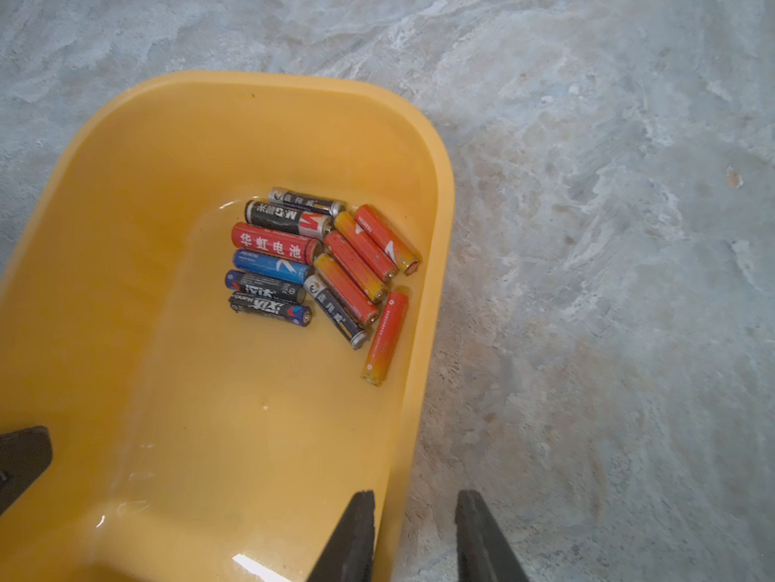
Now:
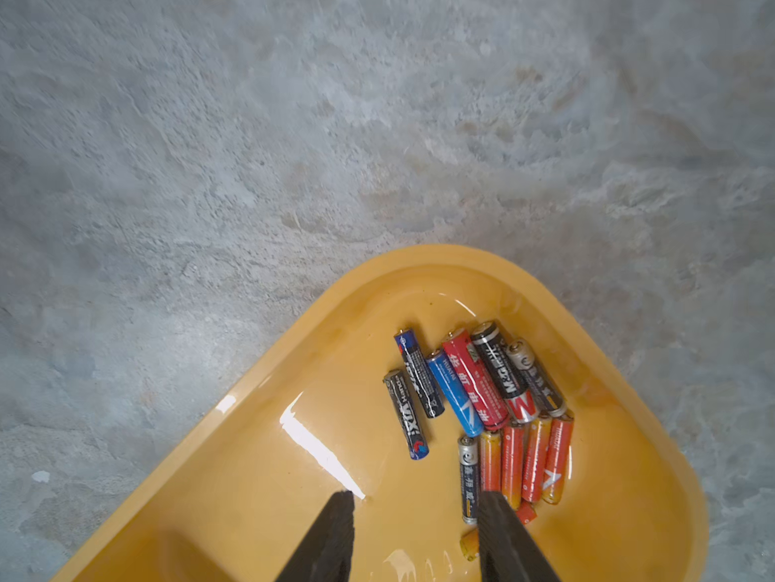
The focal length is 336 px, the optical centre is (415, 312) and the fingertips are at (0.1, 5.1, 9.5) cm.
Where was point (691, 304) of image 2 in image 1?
[417, 101]
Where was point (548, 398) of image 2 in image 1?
[316, 206]
